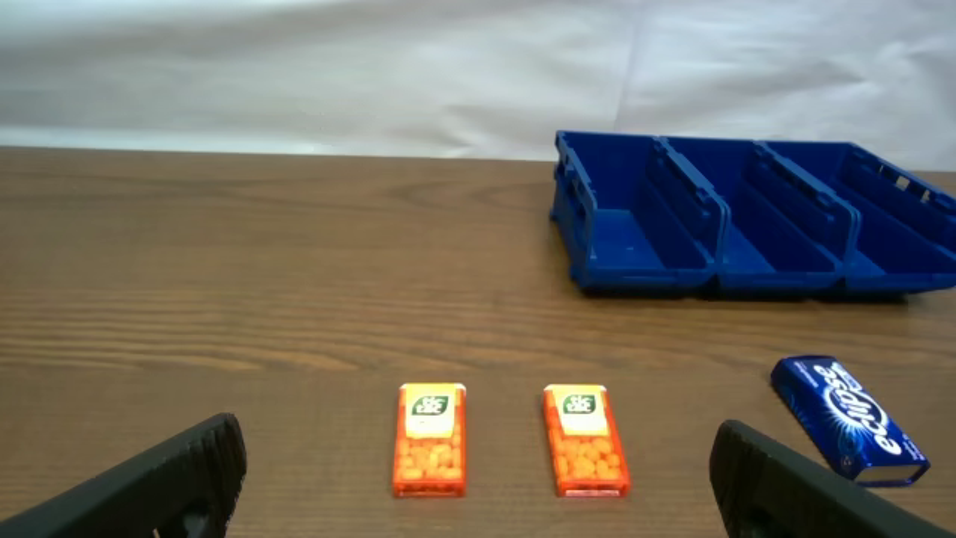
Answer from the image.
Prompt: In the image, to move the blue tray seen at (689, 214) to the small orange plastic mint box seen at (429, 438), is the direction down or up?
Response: down

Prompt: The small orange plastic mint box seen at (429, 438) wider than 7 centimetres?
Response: No.

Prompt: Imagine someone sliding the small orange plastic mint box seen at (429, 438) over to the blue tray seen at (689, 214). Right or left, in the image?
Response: right

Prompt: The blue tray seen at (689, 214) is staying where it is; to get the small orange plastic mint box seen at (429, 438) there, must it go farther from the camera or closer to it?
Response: farther

